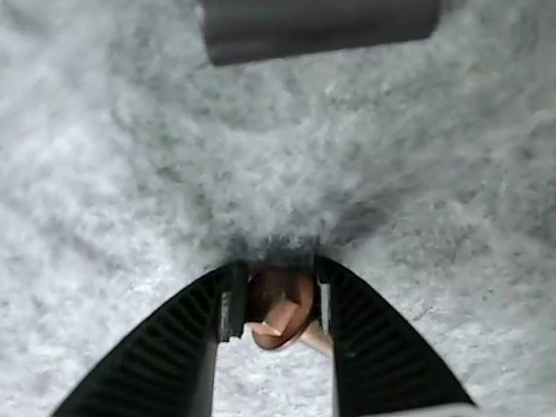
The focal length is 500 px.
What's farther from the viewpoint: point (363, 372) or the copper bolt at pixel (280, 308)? The copper bolt at pixel (280, 308)
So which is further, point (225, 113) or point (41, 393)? Point (41, 393)
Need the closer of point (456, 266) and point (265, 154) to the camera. Point (265, 154)
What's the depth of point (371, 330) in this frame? 98 mm
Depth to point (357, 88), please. 91 mm
